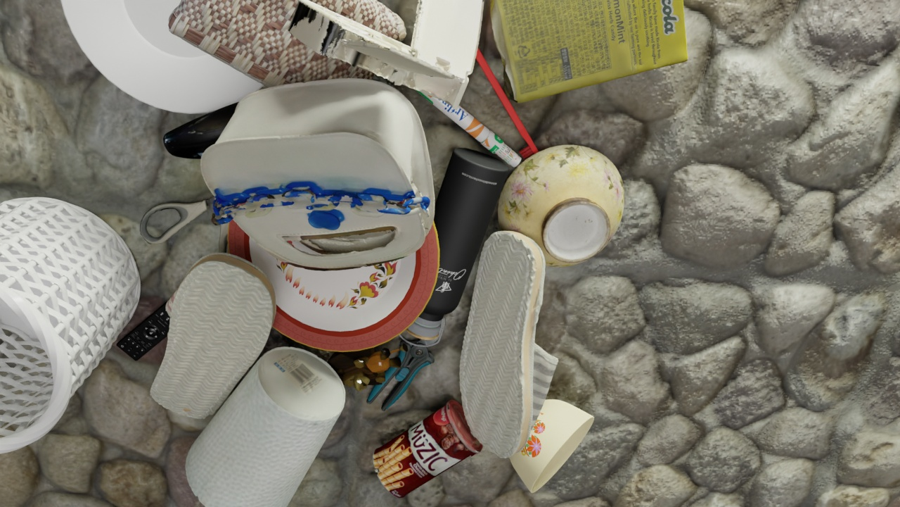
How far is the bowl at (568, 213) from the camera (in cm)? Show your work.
Opposite edges: (497, 205), (624, 205)
Actual size parallel to the image plane: about 13.5 cm
Size in the image = 624 - 497 = 127 px
Focal length: about 650 px
Depth = focal length * actual size / size in the image = 650 * 13.5 / 127 = 69.1 cm
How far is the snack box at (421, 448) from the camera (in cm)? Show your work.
Opposite edges: (378, 477), (467, 424)
Actual size parallel to the image plane: about 13.0 cm
Size in the image = sqrt((467 - 378)^2 + (477 - 424)^2) = 104 px
Depth = focal length * actual size / size in the image = 650 * 13.0 / 104 = 81.2 cm
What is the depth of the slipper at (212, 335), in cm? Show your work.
Opposite edges: (256, 267), (160, 405)
Actual size parallel to the image plane: about 18.6 cm
Size in the image = sqrt((256 - 160)^2 + (405 - 267)^2) = 168 px
Depth = focal length * actual size / size in the image = 650 * 18.6 / 168 = 72.0 cm
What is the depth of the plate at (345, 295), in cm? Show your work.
Opposite edges: (228, 251), (439, 252)
Actual size parallel to the image plane: about 22.5 cm
Size in the image = sqrt((439 - 228)^2 + (252 - 251)^2) = 211 px
Depth = focal length * actual size / size in the image = 650 * 22.5 / 211 = 69.3 cm
